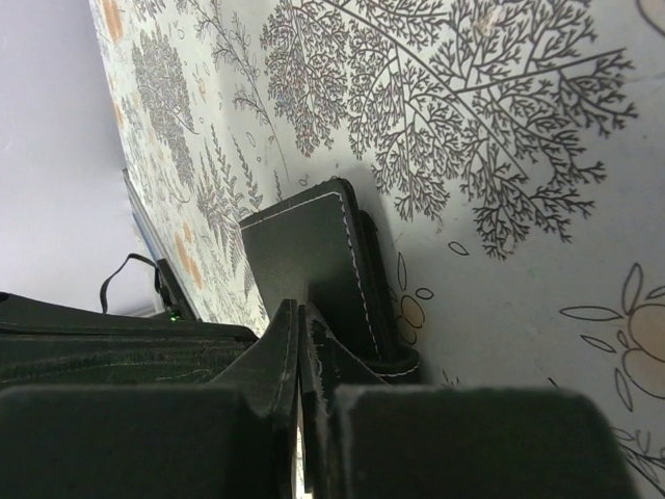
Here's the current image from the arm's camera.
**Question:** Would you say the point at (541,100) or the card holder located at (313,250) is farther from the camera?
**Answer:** the card holder located at (313,250)

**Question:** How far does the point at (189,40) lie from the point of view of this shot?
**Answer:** 21.6 centimetres

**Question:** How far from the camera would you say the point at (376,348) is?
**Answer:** 12.7 centimetres

